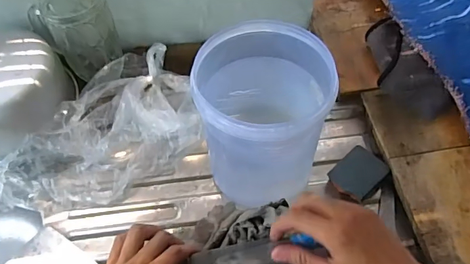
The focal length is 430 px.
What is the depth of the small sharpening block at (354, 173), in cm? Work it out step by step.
Edge pixels: (372, 153), (342, 193)
Actual size ≈ 5.8 cm
Apparent size = sqrt((372 - 342)^2 + (193 - 153)^2) = 50 px
Depth = focal length * actual size / apparent size = 430 * 5.8 / 50 = 49.9 cm
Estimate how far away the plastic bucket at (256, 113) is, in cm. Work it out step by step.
Edge pixels: (257, 20), (257, 207)
Actual size ≈ 19.8 cm
Apparent size = 207 - 20 = 187 px
Depth = focal length * actual size / apparent size = 430 * 19.8 / 187 = 45.5 cm
